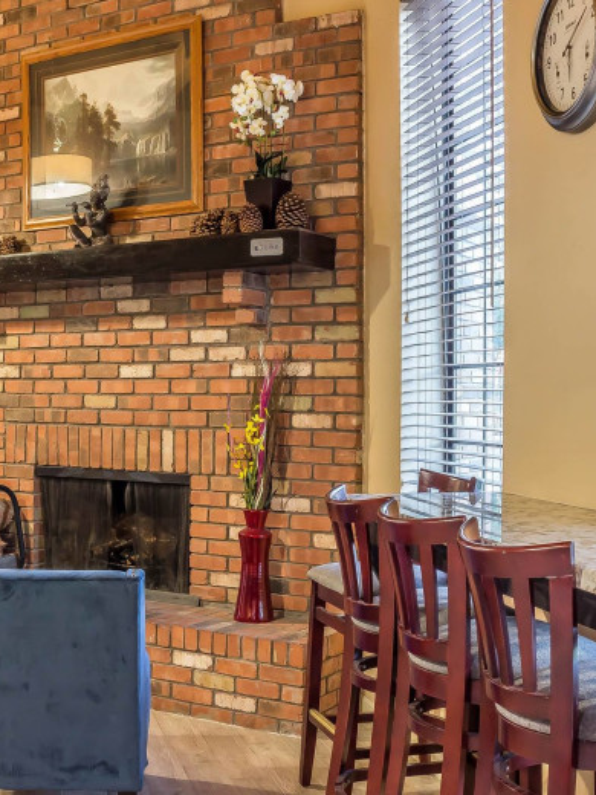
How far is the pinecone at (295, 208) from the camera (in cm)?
440.6
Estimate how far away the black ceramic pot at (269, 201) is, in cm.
443.8
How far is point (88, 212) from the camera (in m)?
4.988
